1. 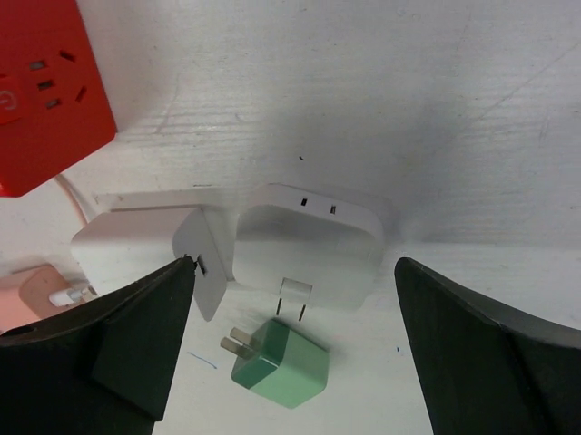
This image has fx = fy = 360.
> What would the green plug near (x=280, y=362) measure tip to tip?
Maybe 2.6 inches.
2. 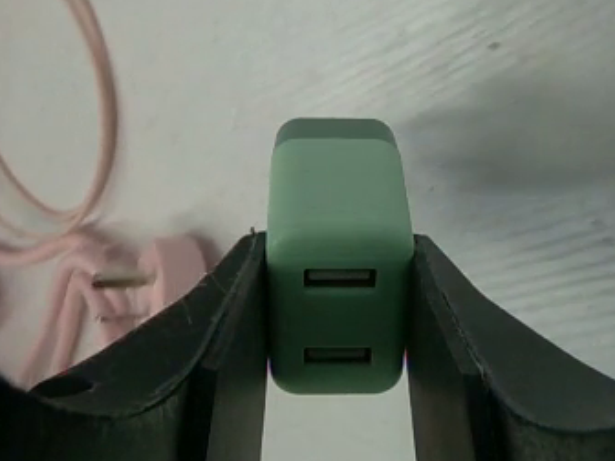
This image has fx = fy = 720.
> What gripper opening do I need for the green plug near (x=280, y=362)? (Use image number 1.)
Looks like 1.7 inches.
